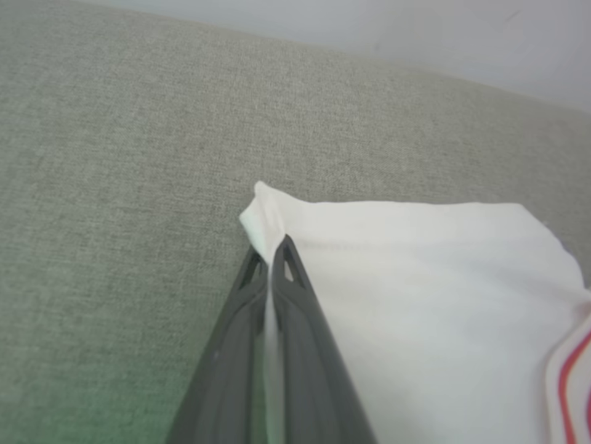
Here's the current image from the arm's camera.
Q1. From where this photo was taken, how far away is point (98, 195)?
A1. about 9.6 cm

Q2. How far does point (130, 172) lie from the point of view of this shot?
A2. about 10.3 cm

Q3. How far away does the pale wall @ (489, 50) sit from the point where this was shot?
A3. about 34.1 cm

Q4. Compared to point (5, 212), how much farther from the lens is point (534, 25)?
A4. about 23.4 cm

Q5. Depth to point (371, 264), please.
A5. about 11.0 cm

